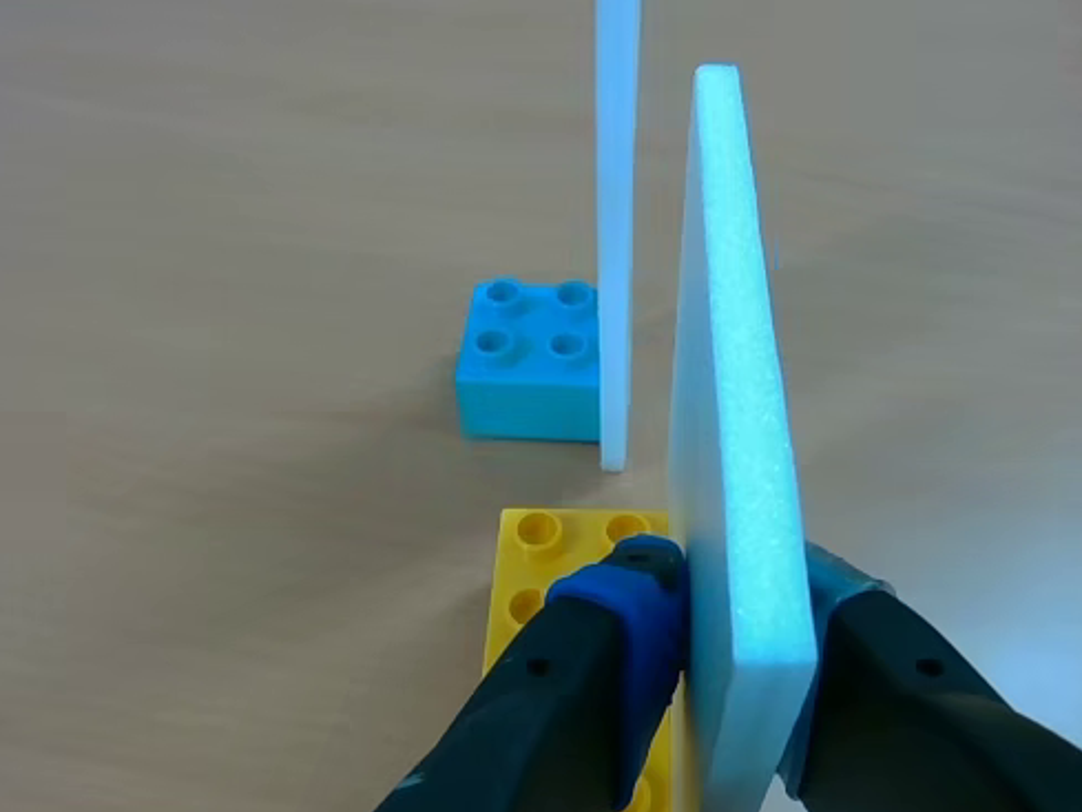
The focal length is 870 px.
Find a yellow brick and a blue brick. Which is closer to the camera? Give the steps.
Yellow brick: pixel (547, 545), depth: about 16.0 cm
Blue brick: pixel (527, 368), depth: about 18.7 cm
Depths: 16.0 < 18.7
Closer to the camera: yellow brick
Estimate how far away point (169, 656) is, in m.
0.17
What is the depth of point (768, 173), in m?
0.26
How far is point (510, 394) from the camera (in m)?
0.19
